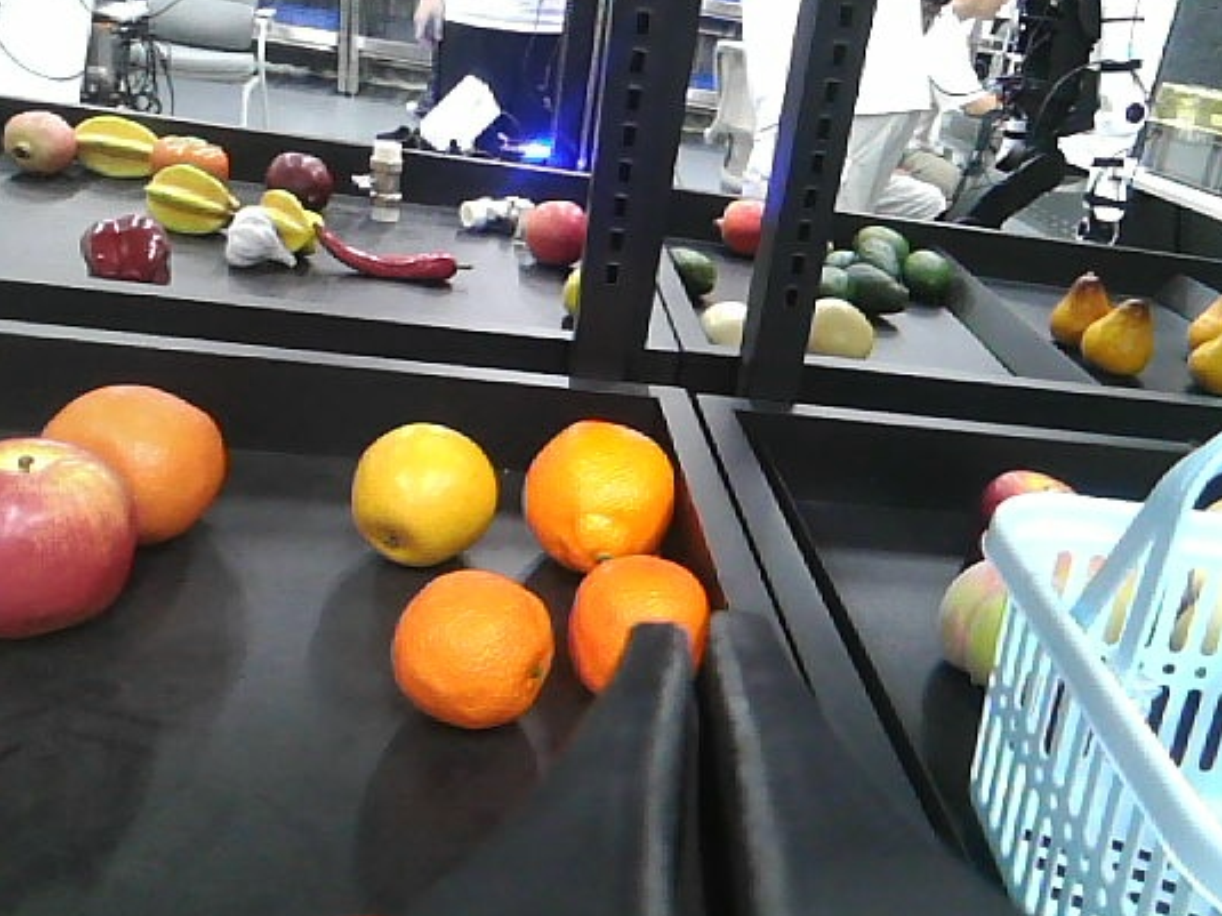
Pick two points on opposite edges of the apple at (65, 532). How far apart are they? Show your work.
True size ≈ 8.9 cm
Edge pixels: (65, 444), (65, 627)
Apparent size = 627 − 444 = 183 px
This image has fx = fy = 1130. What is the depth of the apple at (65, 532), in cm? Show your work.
Depth = focal length × true size ÷ apparent size = 1130 × 8.9 ÷ 183 = 55.0 cm
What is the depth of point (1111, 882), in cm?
39.6
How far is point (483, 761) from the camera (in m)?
0.527
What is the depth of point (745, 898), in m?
0.087
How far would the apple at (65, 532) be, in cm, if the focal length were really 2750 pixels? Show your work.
Depth = focal length × true size ÷ apparent size = 2750 × 8.9 ÷ 183 = 133.7 cm
